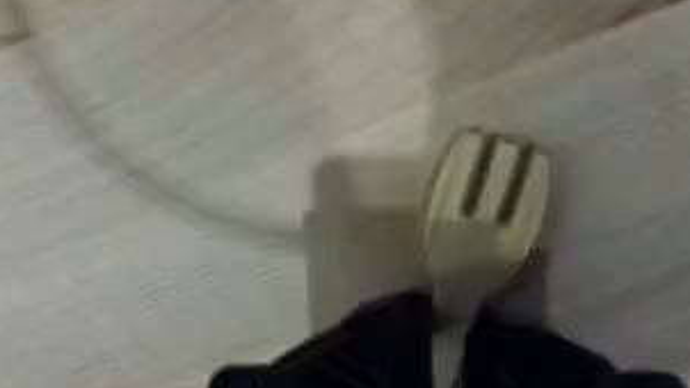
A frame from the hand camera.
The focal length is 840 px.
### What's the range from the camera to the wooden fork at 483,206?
186mm.

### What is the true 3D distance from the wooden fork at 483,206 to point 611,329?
50mm.

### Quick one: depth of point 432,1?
175mm.

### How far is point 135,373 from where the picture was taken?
221mm.

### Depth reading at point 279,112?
188mm.

